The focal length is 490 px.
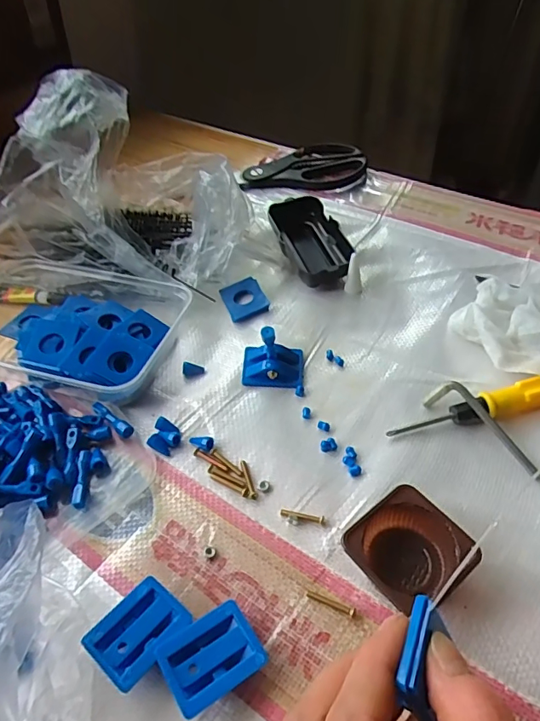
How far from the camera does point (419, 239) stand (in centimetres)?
46.3

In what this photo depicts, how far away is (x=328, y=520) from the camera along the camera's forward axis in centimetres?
29.0

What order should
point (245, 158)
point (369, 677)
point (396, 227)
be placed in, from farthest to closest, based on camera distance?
point (245, 158)
point (396, 227)
point (369, 677)

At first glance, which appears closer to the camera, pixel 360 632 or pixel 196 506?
pixel 360 632

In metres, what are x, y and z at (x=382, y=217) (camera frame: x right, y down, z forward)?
(0.112, -0.142, 0.491)

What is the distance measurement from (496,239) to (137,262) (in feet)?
1.068

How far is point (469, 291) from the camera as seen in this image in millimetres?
405

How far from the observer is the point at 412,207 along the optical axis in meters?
0.500

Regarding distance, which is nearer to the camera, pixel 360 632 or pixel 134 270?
pixel 360 632

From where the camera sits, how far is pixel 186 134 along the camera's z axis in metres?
0.639

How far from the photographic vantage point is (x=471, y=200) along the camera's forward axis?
1.637 feet

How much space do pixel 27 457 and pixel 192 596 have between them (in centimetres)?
13.6

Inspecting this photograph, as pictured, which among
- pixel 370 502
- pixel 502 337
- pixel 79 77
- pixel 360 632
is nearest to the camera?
pixel 360 632

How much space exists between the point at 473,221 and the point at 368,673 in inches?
16.77

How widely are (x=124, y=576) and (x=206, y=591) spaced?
0.158 feet

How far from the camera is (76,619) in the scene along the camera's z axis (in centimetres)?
24.8

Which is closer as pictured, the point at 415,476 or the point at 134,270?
the point at 415,476

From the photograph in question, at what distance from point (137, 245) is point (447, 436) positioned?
27.9 centimetres

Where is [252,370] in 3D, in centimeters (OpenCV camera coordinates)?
(-1.3, 0.7, 36.0)

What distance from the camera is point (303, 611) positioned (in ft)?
0.845

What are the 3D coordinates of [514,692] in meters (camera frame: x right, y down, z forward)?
(0.113, 0.153, 0.228)

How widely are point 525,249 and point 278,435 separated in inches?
11.53

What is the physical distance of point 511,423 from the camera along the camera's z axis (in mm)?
329
